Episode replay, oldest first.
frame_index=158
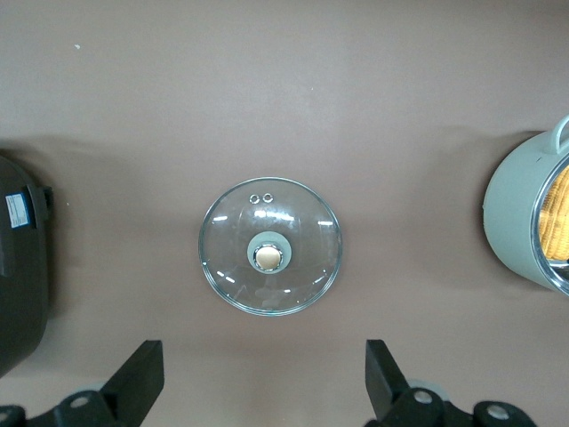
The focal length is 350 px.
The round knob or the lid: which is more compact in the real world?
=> the round knob
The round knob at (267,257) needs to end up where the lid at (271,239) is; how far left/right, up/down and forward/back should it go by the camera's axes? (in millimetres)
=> right: 5 mm / up: 27 mm / forward: 17 mm
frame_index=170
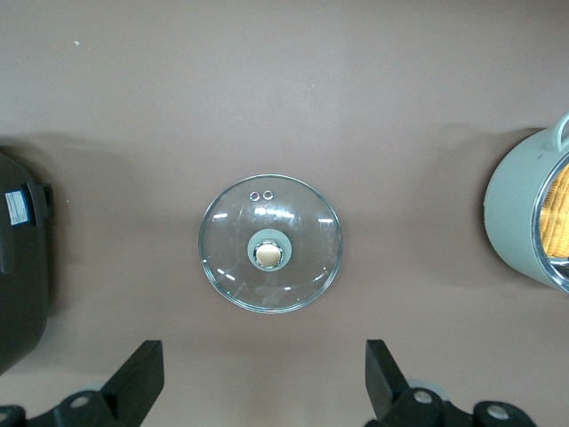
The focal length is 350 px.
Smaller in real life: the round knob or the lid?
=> the round knob
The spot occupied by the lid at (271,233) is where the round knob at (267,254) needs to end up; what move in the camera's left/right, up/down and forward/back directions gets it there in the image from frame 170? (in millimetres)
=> right: 4 mm / up: 31 mm / forward: 24 mm
